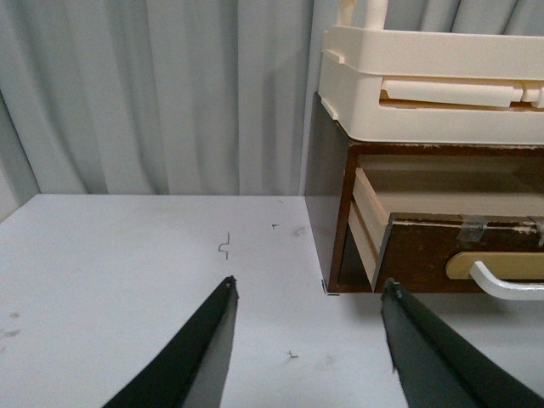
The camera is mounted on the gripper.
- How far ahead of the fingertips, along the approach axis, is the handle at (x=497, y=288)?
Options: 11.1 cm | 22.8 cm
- 11.1 cm
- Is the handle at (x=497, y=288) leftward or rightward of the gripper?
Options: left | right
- right
